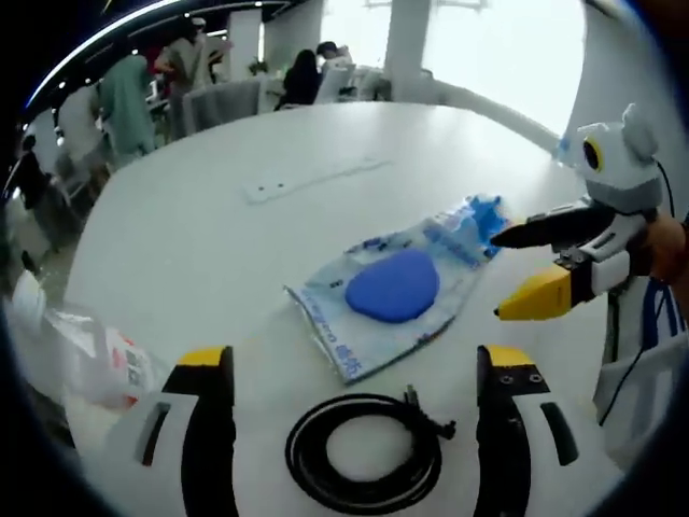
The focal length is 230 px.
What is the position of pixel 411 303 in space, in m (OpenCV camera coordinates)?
(0.057, 0.048, 0.214)

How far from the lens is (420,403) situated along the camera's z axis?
159 mm

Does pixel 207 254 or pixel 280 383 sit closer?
pixel 280 383

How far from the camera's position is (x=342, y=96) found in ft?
6.118

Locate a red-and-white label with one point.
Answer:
(134, 368)

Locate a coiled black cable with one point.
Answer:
(363, 451)

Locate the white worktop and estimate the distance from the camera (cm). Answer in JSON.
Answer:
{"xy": [194, 248], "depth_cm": 25.2}

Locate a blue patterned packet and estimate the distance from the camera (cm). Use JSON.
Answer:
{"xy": [478, 215], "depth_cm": 29.1}

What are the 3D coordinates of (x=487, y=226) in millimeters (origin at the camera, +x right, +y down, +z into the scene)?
(204, -41, 305)

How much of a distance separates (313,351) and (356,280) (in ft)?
0.270

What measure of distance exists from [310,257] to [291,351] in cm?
11.1

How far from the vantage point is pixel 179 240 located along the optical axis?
0.259 meters

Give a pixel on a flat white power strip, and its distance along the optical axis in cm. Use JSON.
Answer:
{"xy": [312, 179], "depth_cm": 38.0}

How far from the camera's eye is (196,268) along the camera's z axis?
9.11 inches

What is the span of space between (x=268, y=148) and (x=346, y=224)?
331 mm

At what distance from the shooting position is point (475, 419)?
0.473 ft

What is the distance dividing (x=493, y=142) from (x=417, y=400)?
104.9cm

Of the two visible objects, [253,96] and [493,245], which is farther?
[253,96]

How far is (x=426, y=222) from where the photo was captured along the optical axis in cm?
28.9

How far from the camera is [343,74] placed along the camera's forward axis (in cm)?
163.1

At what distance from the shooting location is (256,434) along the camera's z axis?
0.128 m

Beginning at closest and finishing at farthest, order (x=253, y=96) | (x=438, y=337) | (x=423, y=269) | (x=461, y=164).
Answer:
(x=438, y=337), (x=423, y=269), (x=461, y=164), (x=253, y=96)
